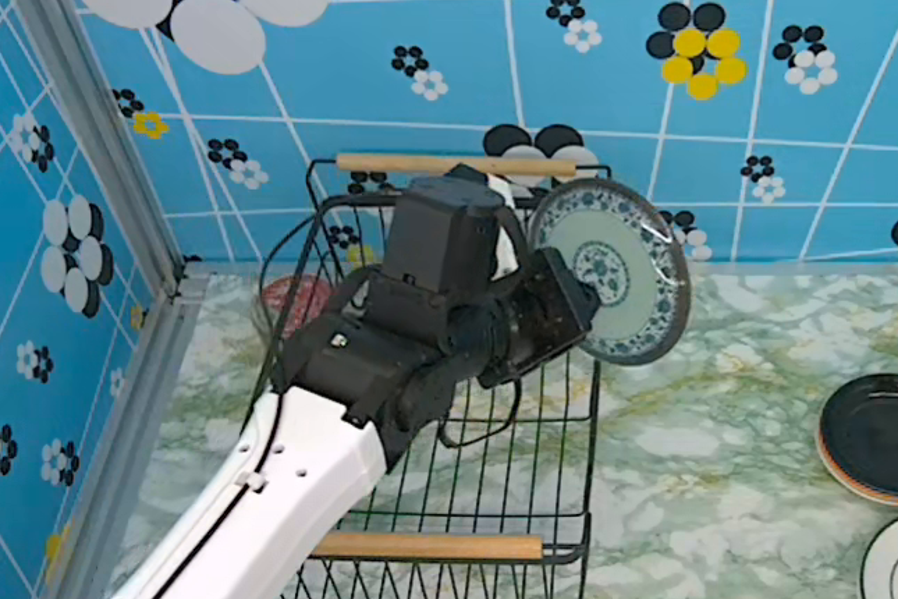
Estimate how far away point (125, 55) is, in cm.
105.0
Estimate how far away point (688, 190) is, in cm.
119.5
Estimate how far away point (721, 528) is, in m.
1.01
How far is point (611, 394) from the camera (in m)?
1.11
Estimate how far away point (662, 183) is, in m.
1.17
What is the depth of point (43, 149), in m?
1.01
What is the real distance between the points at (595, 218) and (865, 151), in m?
0.48
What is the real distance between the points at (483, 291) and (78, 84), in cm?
65.9
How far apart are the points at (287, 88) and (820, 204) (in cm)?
61.3
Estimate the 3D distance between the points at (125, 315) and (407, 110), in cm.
41.4
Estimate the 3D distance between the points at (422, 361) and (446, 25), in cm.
58.2
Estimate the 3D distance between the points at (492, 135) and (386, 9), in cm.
17.9
